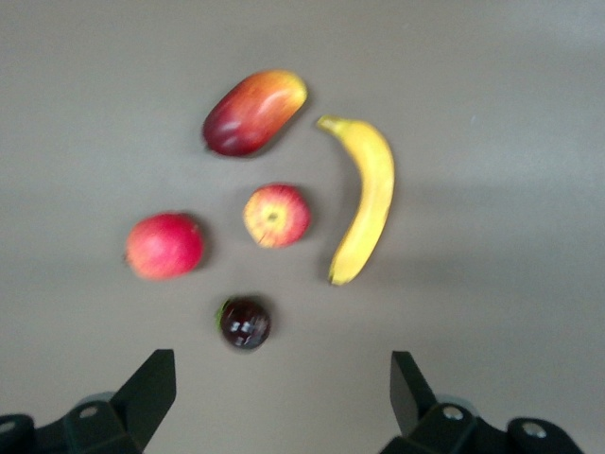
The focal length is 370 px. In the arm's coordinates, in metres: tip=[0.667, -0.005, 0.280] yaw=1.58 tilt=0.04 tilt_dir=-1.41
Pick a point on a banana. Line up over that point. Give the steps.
Banana: pixel (362, 141)
Spot straight below the gripper: (306, 260)
Gap right in the picture ≈ 0.062 m
Gap up in the picture ≈ 0.135 m
Picture right, in the arm's axes = (cos(yaw), sin(yaw)) = (cos(1.58), sin(1.58)) = (-0.009, 1.000)
Picture up, in the arm's axes = (-sin(yaw), cos(yaw)) = (-1.000, -0.009)
Move = gap right × picture right + gap up × picture up = 0.062 × (-0.009, 1.000) + 0.135 × (-1.000, -0.009) = (-0.136, 0.061) m
Target = tip + move = (0.667, -0.005) + (-0.136, 0.061) = (0.531, 0.056) m
Distance to move = √((-0.136)² + 0.061²) = 0.149 m
Already lined up (within 0.02 m)? 0.149 ≥ 0.02, so no
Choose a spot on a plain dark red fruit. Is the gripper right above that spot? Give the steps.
Plain dark red fruit: pixel (244, 322)
Spot straight below the gripper: (306, 260)
Gap right in the picture ≈ -0.069 m
Gap up in the picture ≈ -0.060 m
Picture right, in the arm's axes = (cos(yaw), sin(yaw)) = (cos(1.58), sin(1.58)) = (-0.009, 1.000)
Picture up, in the arm's axes = (-sin(yaw), cos(yaw)) = (-1.000, -0.009)
Move = gap right × picture right + gap up × picture up = -0.069 × (-0.009, 1.000) + (-0.060) × (-1.000, -0.009) = (0.061, -0.068) m
Target = tip + move = (0.667, -0.005) + (0.061, -0.068) = (0.728, -0.073) m
Distance to move = √(0.061² + (-0.068)²) = 0.091 m
Lined up (within 0.02 m)? 0.091 ≥ 0.02, so no
